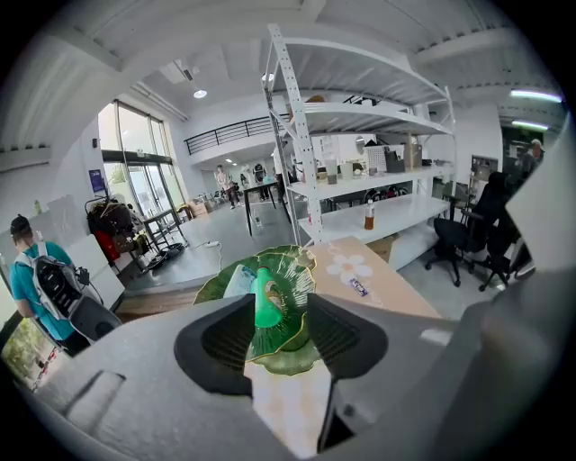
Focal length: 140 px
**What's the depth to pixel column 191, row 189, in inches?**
about 193.2 in

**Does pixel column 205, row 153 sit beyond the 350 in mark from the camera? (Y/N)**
N

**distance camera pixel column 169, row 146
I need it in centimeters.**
about 387.8 cm

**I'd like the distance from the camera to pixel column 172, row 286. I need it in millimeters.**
about 1343 mm

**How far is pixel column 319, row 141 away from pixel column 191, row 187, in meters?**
about 5.764 m

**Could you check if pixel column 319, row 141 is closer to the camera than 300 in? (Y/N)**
Y

